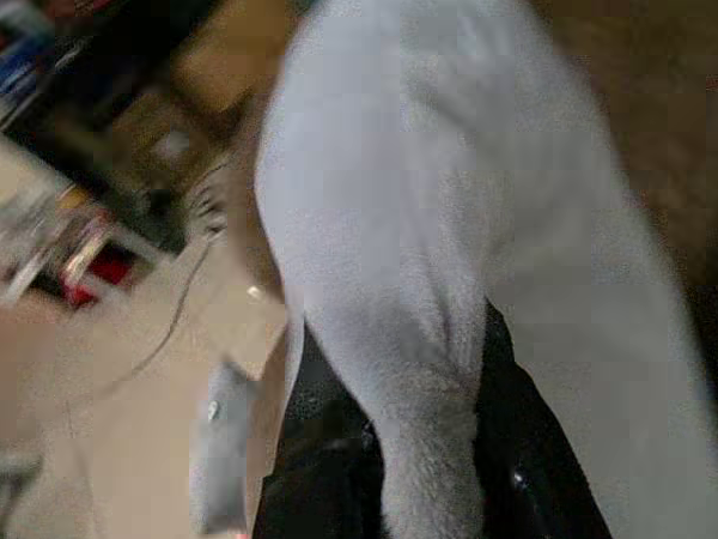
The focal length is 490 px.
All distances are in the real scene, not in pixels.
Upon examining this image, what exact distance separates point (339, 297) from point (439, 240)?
16mm

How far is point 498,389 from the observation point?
6.1 cm

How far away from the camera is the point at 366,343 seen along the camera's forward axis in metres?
0.06

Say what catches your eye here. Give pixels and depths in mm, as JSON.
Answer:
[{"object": "grey fabric", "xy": [433, 278], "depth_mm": 65}]

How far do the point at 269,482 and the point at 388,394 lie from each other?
2.0cm

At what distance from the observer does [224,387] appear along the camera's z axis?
78.8cm

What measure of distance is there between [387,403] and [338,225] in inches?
1.15

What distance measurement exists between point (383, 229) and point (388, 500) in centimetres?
3.6

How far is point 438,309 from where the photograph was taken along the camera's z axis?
6.3 centimetres

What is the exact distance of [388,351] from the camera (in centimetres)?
6.1

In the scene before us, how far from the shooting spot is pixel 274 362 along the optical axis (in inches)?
29.45

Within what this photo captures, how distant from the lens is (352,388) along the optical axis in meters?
0.06

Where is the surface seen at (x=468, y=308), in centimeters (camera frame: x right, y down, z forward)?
(1.5, 0.5, 6.4)

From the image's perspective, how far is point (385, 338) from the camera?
0.203 feet

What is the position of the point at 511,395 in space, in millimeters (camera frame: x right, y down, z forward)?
(19, 16, 61)
